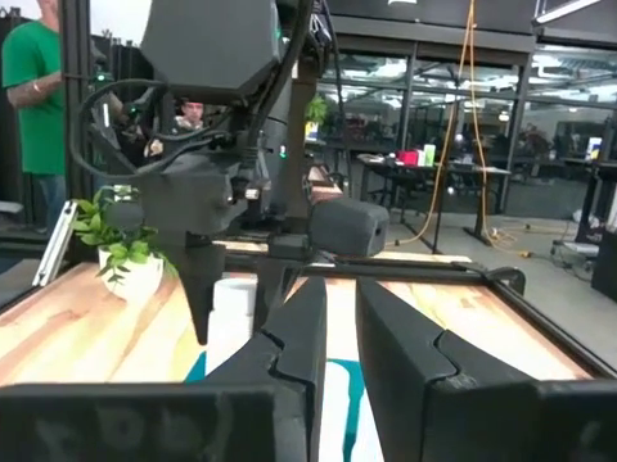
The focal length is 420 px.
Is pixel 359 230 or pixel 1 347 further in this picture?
pixel 1 347

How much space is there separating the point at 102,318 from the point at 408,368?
547 mm

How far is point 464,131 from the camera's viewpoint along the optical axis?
170.87 inches

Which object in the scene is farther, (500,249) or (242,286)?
(500,249)

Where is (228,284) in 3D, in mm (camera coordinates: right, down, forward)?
(-53, 35, 276)

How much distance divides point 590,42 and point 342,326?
503.3 centimetres

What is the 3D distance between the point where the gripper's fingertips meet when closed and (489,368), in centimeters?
5.0

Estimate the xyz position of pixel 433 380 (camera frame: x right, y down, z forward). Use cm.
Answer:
(1.8, 2.2, 6.1)

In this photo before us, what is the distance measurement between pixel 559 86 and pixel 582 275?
7.169ft

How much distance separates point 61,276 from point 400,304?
696 mm

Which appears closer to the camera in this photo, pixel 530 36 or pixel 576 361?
pixel 576 361

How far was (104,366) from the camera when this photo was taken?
435mm

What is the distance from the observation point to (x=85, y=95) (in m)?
0.67

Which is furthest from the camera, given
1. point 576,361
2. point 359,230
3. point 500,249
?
point 500,249

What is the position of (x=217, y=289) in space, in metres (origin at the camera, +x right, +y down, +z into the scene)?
(-0.059, 0.038, 0.272)

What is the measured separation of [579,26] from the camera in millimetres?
4168

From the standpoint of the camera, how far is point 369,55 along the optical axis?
425.8 cm

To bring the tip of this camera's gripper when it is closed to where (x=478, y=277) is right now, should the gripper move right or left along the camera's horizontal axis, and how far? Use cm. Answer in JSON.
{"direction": "right", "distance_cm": 30.2}

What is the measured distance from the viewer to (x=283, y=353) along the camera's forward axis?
6.6 centimetres

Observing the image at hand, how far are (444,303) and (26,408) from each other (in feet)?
2.27

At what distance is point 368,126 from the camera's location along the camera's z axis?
14.402 ft

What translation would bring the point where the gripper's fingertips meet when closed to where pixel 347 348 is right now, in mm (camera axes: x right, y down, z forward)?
(37, 126, 405)

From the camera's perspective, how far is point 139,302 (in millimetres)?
589

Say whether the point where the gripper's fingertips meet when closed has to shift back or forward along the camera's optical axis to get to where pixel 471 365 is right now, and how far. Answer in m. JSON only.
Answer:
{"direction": "back", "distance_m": 0.046}

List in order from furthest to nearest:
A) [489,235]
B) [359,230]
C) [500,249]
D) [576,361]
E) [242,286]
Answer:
[489,235], [500,249], [576,361], [242,286], [359,230]

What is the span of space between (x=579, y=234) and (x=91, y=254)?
4091 mm

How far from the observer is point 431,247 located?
3530mm
